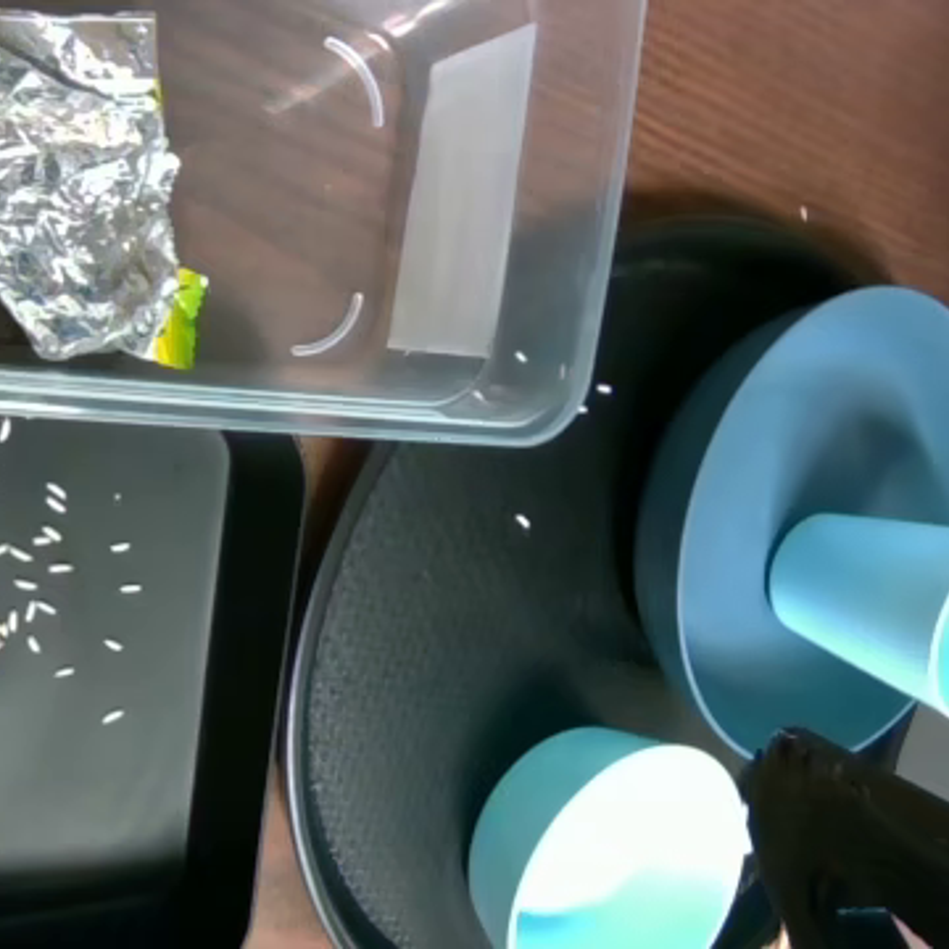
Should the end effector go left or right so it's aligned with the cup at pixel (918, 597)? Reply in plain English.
The side of the gripper that the cup at pixel (918, 597) is on is the right.
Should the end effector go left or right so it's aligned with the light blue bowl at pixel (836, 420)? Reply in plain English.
The side of the gripper that the light blue bowl at pixel (836, 420) is on is the right.
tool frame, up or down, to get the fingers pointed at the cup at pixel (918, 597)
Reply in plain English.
In the tool frame, pointing straight at the cup at pixel (918, 597) requires the gripper to move down.
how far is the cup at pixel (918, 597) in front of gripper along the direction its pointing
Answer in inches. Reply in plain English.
The fingertips would draw level with the cup at pixel (918, 597) after a forward move of 7.9 in.
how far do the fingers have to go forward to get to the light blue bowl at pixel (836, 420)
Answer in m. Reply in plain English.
The along-axis distance from the fingertips to the light blue bowl at pixel (836, 420) works out to 0.297 m.
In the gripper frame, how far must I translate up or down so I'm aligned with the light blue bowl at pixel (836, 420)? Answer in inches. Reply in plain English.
The gripper's vertical error to the light blue bowl at pixel (836, 420), expressed in its own frame, is 3.1 in down.
